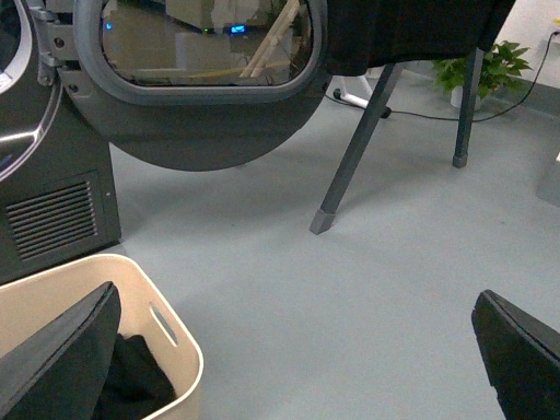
Q: More than 20in between the camera and the dark-grey dryer at column 2, row 168?
A: Yes.
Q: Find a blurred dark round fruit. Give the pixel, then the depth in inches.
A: No blurred dark round fruit in view.
Q: I want to know how far the surface at column 136, row 366 is from the surface at column 65, row 56. Round it.
A: ~20in.
Q: the depth at the surface at column 68, row 371? Round it.
A: ~3in.
